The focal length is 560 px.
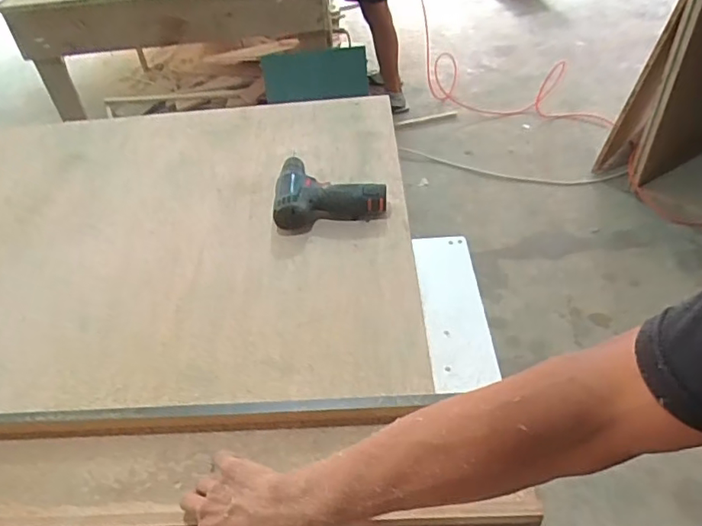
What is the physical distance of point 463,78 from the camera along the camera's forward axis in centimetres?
273.7

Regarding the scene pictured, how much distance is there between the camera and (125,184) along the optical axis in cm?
103.3

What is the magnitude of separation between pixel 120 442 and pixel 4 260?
462 millimetres

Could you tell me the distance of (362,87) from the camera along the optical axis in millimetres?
2256

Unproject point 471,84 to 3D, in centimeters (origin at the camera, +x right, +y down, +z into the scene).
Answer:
(56.7, -84.2, 266.1)

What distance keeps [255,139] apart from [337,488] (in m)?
0.830

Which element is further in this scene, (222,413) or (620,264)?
(620,264)

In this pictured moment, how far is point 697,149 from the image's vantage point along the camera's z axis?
219.6 cm

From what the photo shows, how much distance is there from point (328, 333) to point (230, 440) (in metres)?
0.199

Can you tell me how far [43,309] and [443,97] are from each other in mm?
2185

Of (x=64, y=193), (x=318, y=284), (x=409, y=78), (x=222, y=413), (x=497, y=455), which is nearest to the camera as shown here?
(x=497, y=455)

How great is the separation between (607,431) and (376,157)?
30.48 inches

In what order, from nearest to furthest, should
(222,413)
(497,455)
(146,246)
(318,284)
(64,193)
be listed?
1. (497,455)
2. (222,413)
3. (318,284)
4. (146,246)
5. (64,193)

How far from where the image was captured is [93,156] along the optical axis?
3.587ft

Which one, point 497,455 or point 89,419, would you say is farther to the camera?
point 89,419

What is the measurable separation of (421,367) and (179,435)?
1.003 ft

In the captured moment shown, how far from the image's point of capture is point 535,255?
6.397ft

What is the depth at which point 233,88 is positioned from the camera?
2.526 m

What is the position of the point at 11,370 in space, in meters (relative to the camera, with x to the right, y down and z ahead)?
(-0.464, 0.147, 0.751)

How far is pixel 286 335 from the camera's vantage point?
0.772 metres

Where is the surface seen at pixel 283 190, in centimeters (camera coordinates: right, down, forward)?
(-11.2, -11.9, 91.9)

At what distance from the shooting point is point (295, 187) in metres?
0.904

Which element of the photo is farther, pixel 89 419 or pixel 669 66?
pixel 669 66
